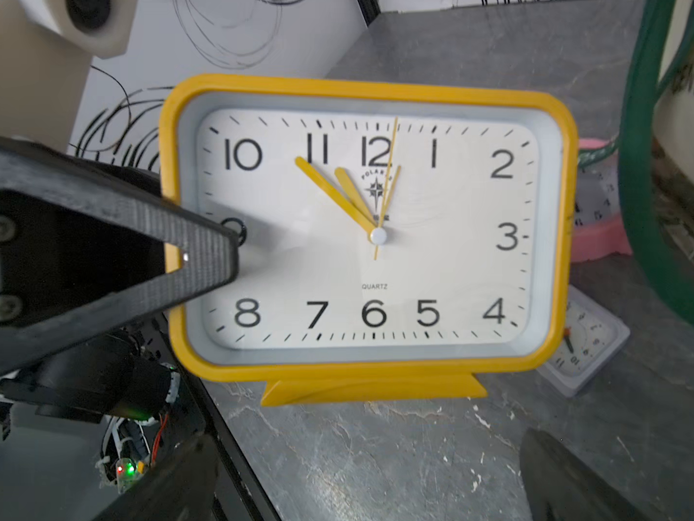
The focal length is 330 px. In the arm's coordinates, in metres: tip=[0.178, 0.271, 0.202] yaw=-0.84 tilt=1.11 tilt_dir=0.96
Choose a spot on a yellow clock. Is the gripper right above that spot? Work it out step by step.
Yellow clock: at (392, 197)
Where the gripper would land: (480, 482)
Offset right in the picture ~ 0.013 m (measured parallel to the ground, though from here the point appears left of the landing spot)
Offset up in the picture ~ 0.081 m
Picture right, in the arm's axes = (cos(yaw), sin(yaw)) = (cos(-0.84), sin(-0.84)) = (0.667, -0.745)
Picture up, in the arm's axes = (-sin(yaw), cos(yaw)) = (0.745, 0.667)
Move = offset right * picture right + offset up * picture up = 0.013 * (0.667, -0.745) + 0.081 * (0.745, 0.667) = (0.069, 0.044) m
New position = tip + move = (0.178, 0.271) + (0.069, 0.044) = (0.247, 0.315) m
Distance to move = sqrt(0.069**2 + 0.044**2) = 0.082 m
Lined up (within 0.02 m)? 0.082 >= 0.02, so no
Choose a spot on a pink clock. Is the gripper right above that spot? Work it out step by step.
Pink clock: at (599, 238)
Where the gripper would land: (480, 482)
Offset right in the picture ~ 0.127 m
Offset up in the picture ~ 0.157 m
Picture right, in the arm's axes = (cos(yaw), sin(yaw)) = (cos(-0.84), sin(-0.84)) = (0.667, -0.745)
Picture up, in the arm's axes = (-sin(yaw), cos(yaw)) = (0.745, 0.667)
Move = offset right * picture right + offset up * picture up = 0.127 * (0.667, -0.745) + 0.157 * (0.745, 0.667) = (0.202, 0.010) m
New position = tip + move = (0.178, 0.271) + (0.202, 0.010) = (0.380, 0.281) m
Distance to move = sqrt(0.202**2 + 0.010**2) = 0.202 m
Lined up (within 0.02 m)? 0.202 >= 0.02, so no
